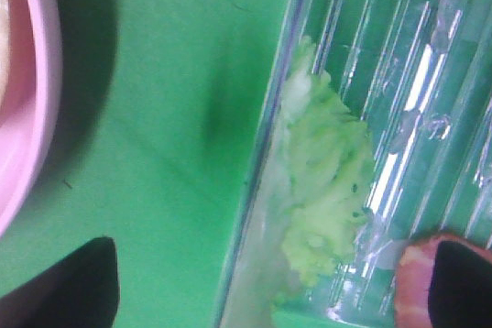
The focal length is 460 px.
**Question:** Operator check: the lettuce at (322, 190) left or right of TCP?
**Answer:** right

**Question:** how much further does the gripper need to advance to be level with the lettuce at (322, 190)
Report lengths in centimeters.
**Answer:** 5.6

